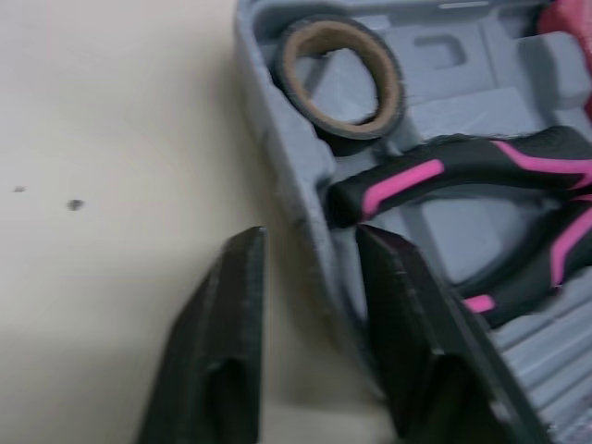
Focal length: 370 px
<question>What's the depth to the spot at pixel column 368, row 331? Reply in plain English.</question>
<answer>The camera depth at the spot at pixel column 368, row 331 is 8.3 centimeters.</answer>
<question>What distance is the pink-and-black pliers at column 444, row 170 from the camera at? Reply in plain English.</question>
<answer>The camera sees the pink-and-black pliers at column 444, row 170 at a depth of 10.5 centimeters.</answer>
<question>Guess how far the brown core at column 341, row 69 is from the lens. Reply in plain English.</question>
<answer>In camera coordinates, the brown core at column 341, row 69 has a depth of 11.0 centimeters.</answer>
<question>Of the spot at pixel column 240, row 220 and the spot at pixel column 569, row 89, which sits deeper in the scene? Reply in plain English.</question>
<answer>Of the spot at pixel column 240, row 220 and the spot at pixel column 569, row 89, the one with the larger depth is the spot at pixel column 569, row 89.</answer>
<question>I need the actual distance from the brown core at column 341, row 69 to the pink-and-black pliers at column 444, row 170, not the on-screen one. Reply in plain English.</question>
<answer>The distance of the brown core at column 341, row 69 from the pink-and-black pliers at column 444, row 170 is about 4.3 centimeters.</answer>
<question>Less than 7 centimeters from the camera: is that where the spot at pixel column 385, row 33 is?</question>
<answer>No</answer>
